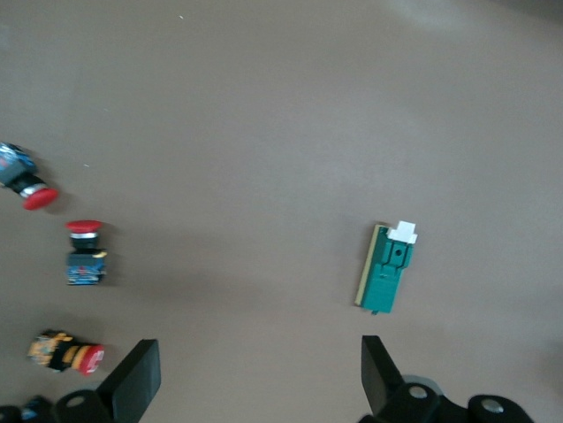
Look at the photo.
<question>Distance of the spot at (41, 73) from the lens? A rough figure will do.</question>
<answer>about 16 in</answer>
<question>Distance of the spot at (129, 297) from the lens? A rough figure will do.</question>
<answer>about 18 in</answer>
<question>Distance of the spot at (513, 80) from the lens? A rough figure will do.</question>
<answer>about 20 in</answer>
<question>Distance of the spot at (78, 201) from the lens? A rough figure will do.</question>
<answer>about 17 in</answer>
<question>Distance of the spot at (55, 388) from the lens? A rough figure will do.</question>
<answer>about 18 in</answer>
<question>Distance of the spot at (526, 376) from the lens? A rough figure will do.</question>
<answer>about 22 in</answer>
